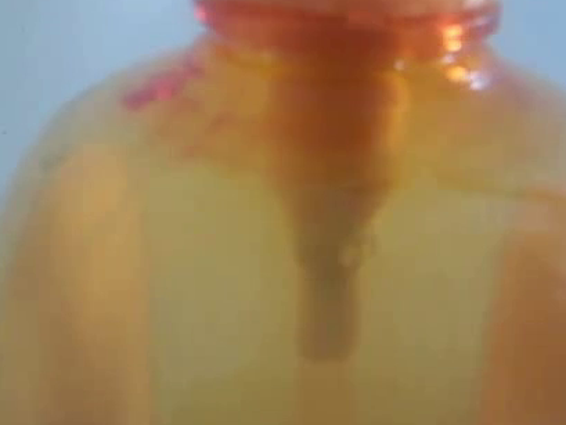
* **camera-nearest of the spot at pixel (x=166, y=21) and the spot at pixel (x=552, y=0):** The spot at pixel (x=166, y=21).
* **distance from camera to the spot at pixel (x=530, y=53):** 512 millimeters.
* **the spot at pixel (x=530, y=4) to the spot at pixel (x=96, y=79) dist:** 315 millimeters.
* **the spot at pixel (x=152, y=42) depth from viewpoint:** 426 millimeters.
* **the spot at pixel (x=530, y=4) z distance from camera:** 487 millimeters.
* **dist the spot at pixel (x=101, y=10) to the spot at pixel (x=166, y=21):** 39 millimeters.
